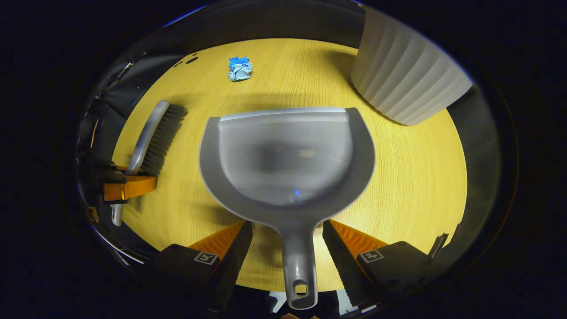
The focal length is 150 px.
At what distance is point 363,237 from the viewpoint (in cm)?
9.2

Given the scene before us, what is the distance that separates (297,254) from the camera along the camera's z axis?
0.294 feet

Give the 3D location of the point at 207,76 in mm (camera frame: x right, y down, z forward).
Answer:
(-168, -213, 220)

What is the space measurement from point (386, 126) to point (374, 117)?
0.027 metres

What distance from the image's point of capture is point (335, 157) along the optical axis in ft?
0.519

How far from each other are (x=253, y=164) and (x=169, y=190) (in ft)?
0.494

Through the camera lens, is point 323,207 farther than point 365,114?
No

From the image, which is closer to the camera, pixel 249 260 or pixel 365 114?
pixel 249 260

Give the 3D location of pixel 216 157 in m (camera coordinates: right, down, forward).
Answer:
(-0.081, -0.007, 0.156)

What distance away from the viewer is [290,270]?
3.17 inches

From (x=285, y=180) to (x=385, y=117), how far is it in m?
0.207

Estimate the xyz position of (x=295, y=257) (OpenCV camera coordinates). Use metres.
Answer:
(0.009, 0.084, 0.088)

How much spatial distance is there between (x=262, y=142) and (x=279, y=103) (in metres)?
0.079

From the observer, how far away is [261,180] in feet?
0.508

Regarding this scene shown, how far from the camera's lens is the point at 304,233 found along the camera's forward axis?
106 millimetres

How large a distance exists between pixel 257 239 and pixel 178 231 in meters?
0.130

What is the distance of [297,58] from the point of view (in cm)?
23.3

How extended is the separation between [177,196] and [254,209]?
0.131 meters

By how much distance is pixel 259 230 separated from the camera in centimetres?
14.6

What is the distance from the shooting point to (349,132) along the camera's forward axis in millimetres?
164
